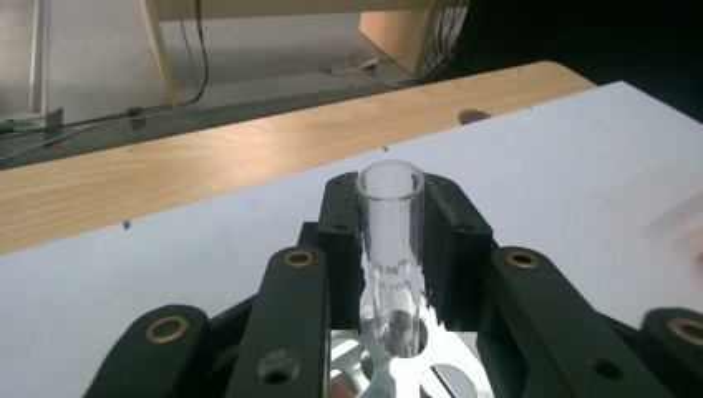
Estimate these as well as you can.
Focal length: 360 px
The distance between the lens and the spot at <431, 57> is 1.786 m.
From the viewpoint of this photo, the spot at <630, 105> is 0.435 m away.
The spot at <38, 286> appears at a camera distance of 0.192 m.
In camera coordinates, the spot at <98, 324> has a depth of 0.182 m.
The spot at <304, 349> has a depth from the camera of 0.051 m.
